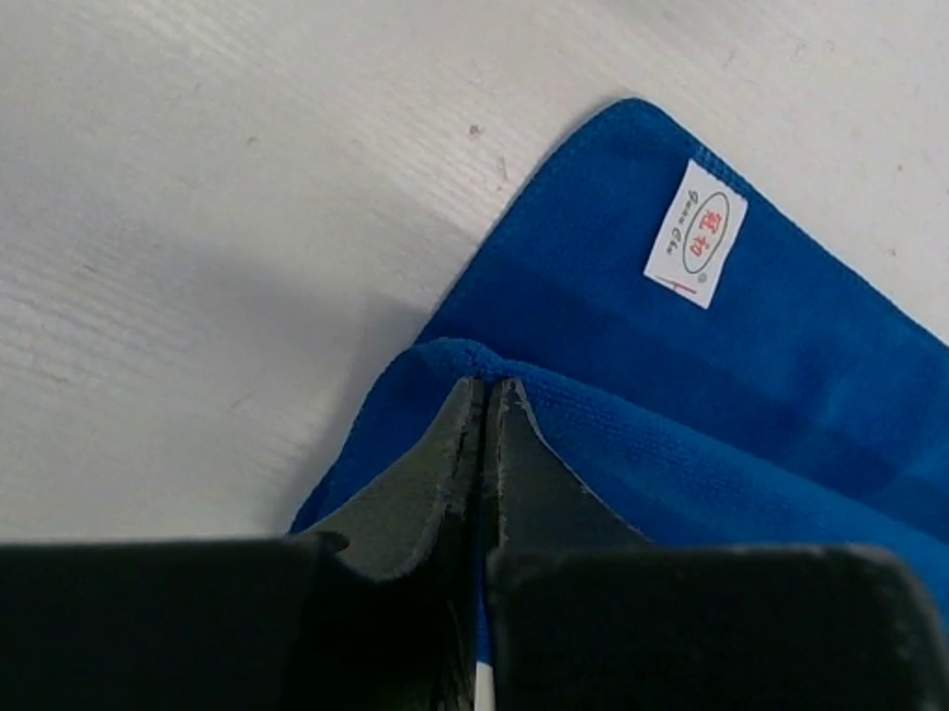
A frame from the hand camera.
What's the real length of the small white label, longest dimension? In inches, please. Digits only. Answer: 1.4
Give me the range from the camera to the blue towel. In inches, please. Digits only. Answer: 9.2
